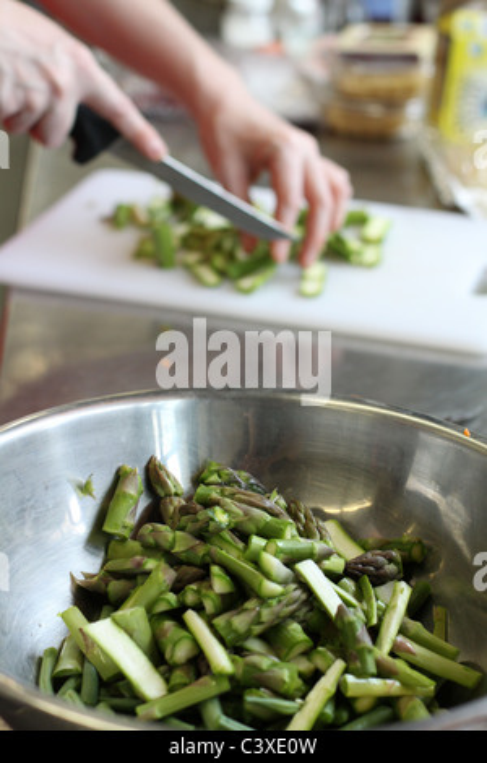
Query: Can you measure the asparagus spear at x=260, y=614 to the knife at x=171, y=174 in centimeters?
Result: approximately 50.7 cm
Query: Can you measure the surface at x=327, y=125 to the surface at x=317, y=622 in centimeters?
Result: approximately 94.1 cm
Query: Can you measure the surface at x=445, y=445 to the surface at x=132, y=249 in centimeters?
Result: approximately 49.0 cm
